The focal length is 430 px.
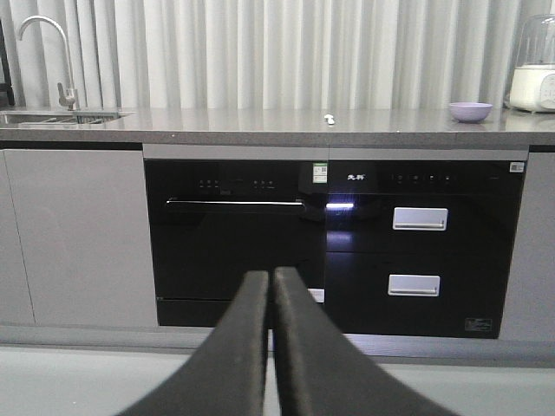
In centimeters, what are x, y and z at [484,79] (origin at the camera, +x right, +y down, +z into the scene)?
(93.2, -47.7, 185.4)

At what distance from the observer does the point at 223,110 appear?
6.139 ft

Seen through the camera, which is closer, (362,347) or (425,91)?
(362,347)

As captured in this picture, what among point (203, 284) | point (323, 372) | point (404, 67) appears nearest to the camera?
point (323, 372)

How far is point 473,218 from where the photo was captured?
136.0cm

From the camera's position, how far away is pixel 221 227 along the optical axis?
4.637ft

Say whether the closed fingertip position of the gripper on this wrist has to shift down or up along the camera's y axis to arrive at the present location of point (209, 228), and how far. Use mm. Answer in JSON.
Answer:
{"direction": "down", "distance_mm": 95}

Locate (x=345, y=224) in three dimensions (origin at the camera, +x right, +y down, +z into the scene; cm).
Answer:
(25.7, 10.9, 139.4)

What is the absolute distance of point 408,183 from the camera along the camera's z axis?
134.1 cm

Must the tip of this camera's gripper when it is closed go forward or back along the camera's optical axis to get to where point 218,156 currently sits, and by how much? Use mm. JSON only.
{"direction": "forward", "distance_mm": 1232}

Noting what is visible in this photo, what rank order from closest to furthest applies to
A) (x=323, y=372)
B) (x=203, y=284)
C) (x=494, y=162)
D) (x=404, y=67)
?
(x=323, y=372) < (x=494, y=162) < (x=203, y=284) < (x=404, y=67)

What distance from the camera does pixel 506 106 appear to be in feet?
6.01

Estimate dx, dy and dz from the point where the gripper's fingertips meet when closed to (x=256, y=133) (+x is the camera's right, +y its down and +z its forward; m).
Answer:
(-0.031, -0.204, 1.201)

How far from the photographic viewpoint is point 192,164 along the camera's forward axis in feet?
4.48

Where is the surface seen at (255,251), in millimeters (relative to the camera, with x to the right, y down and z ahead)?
(-36, 205, 1437)

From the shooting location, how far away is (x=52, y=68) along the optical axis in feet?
6.37

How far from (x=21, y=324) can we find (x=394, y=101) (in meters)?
1.72

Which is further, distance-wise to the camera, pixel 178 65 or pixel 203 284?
pixel 178 65

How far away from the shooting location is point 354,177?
4.421 feet

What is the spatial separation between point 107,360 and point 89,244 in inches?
16.91

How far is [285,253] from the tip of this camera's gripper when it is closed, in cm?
132.9

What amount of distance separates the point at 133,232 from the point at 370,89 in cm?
118.0

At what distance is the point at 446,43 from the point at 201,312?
57.06 inches

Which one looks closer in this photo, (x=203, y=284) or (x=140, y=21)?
(x=203, y=284)

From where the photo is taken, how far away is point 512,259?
1.39m

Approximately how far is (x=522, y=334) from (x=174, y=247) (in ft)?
3.97

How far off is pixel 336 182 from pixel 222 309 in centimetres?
60.1
